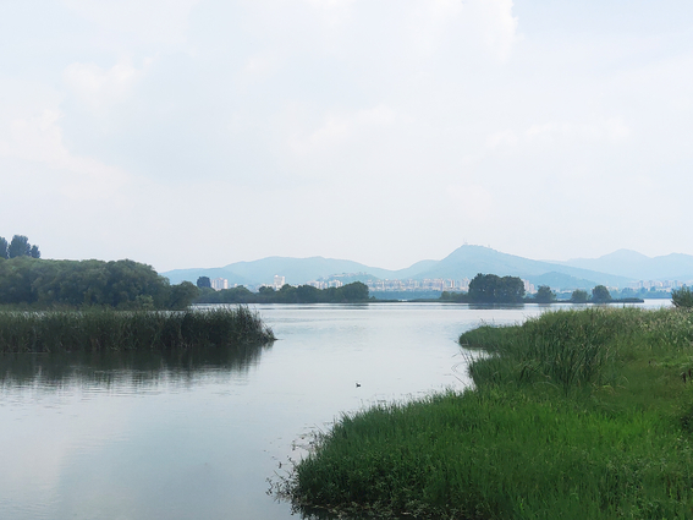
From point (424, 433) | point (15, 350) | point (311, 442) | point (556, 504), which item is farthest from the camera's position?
point (15, 350)

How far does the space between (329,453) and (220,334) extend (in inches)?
973

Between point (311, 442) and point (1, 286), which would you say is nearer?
point (311, 442)

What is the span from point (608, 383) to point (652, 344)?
6.41 meters

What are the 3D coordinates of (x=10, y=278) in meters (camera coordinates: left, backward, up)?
(34.91, -71.29, -2.05)

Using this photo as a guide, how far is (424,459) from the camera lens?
8784mm

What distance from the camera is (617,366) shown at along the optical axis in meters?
14.8

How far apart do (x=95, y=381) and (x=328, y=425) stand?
33.1 feet

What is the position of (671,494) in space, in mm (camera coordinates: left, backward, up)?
(-3103, -6272, -2248)

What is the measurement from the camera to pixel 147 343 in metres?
31.3

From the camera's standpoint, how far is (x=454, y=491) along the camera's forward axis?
8107 mm

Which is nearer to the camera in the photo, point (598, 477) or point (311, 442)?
point (598, 477)

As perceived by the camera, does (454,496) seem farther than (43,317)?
No

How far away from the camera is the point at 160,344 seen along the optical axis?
1250 inches

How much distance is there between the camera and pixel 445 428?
991 centimetres

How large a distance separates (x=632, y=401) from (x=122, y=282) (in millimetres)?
62345

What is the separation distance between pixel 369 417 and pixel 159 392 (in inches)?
388

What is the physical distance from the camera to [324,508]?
8.86 meters

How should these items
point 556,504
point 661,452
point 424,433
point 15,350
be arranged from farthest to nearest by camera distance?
point 15,350
point 424,433
point 661,452
point 556,504

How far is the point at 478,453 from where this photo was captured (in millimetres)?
8707

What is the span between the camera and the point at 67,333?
1167 inches

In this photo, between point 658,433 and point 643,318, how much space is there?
19180mm

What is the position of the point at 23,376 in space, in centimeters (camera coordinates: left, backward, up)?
(1040, -2206, -380)
